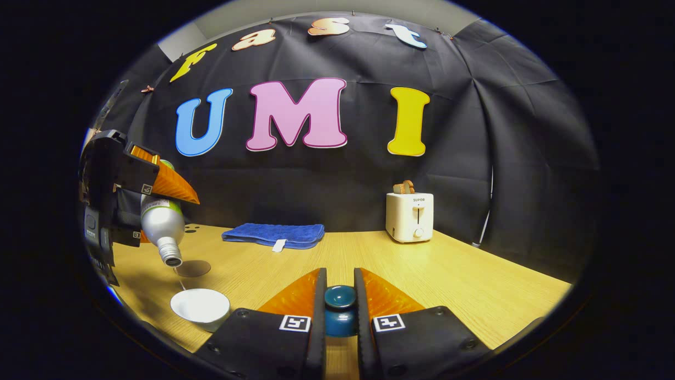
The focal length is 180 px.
Find the depth of the cream toaster at 408,216. (in centimetres)
Answer:
Looks like 48.8 cm.
I want to know how far the table at 458,282 is from the camera. (in centimetres)
Answer:
The camera is 23.0 cm from the table at 458,282.
What is the distance between the camera and the dark blue lid at 339,309 (centimetres)?
Answer:
It's 9.0 cm away.
